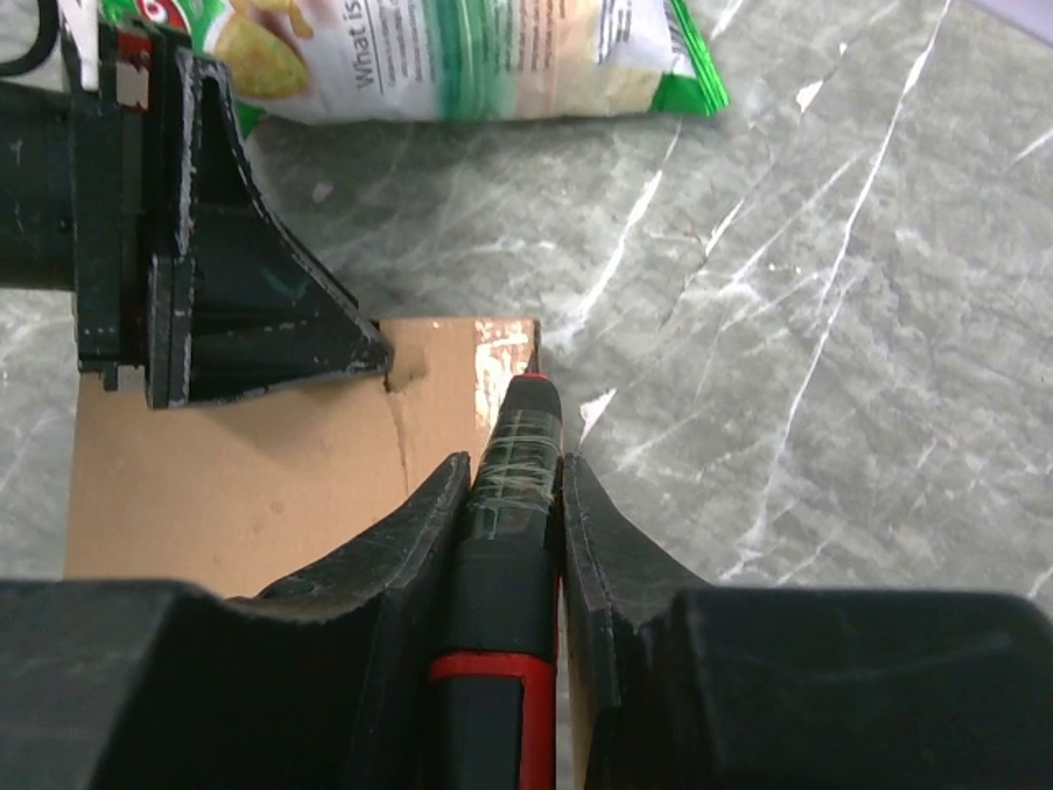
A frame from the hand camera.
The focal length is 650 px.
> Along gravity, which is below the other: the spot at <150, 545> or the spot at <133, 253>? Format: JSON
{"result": "spot at <150, 545>"}
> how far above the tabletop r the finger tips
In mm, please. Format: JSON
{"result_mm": 159}
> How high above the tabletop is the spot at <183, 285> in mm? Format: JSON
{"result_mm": 137}
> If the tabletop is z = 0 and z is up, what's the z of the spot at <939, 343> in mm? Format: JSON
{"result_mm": 0}
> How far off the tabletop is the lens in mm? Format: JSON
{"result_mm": 309}
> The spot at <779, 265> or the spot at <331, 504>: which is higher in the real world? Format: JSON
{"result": "spot at <331, 504>"}
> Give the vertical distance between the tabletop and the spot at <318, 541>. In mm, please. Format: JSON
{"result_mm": 63}
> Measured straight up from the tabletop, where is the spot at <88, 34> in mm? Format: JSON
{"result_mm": 168}
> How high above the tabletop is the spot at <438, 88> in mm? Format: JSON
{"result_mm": 60}
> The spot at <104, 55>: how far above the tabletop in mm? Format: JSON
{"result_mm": 167}
